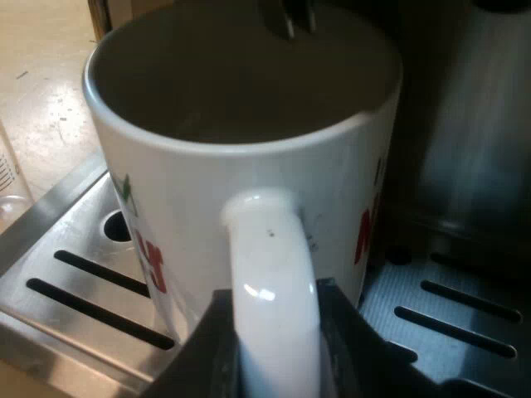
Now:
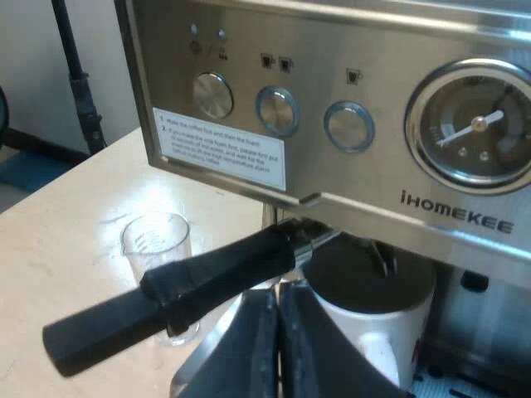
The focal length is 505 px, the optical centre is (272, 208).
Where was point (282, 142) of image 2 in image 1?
out of view
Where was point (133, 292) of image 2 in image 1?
out of view
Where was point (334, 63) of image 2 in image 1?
out of view
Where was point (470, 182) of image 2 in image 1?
out of view
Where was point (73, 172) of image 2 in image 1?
out of view
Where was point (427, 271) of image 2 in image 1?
[384, 53]
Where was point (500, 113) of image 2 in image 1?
out of view
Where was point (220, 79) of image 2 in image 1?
out of view
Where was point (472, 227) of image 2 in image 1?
out of view
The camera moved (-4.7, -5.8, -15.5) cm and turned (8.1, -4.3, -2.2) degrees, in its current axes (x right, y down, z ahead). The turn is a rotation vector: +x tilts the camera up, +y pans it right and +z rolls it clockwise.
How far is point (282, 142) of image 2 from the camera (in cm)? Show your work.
In image 1: out of view, so can't triangulate
Estimated depth ≈ 20.8 cm
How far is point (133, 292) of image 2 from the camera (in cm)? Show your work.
In image 1: out of view, so can't triangulate
Estimated depth ≈ 23.2 cm
